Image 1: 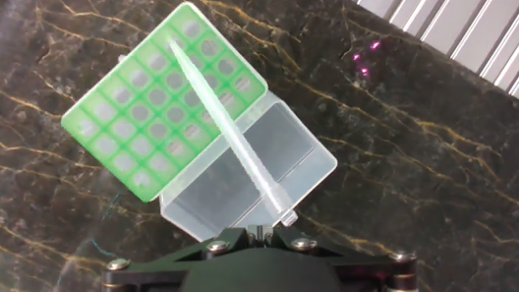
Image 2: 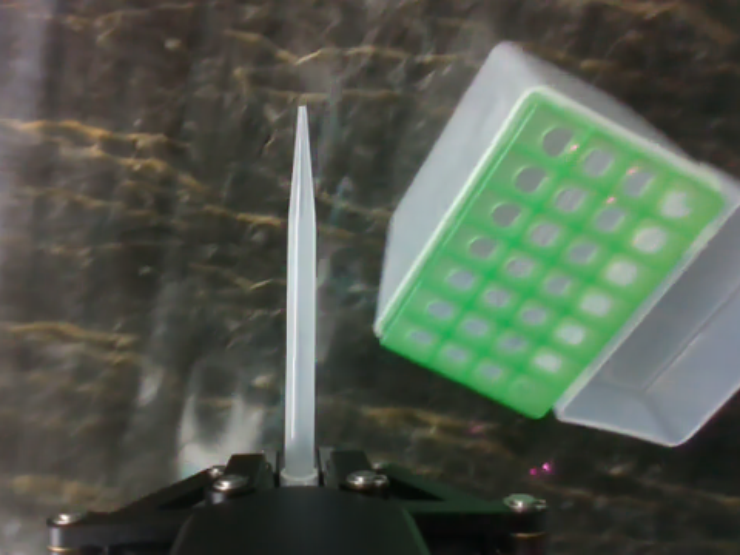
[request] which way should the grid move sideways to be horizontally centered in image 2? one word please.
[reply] left
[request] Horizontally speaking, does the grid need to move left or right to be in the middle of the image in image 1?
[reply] right
